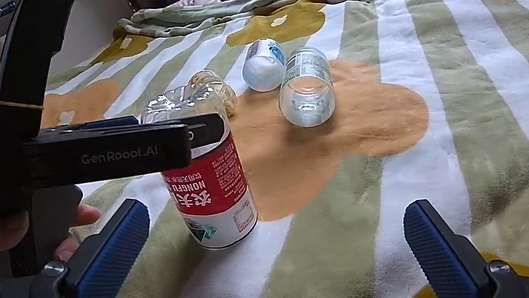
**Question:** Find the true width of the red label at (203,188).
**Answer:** Around 58 mm across.

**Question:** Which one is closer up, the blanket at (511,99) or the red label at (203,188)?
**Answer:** I'd say the red label.

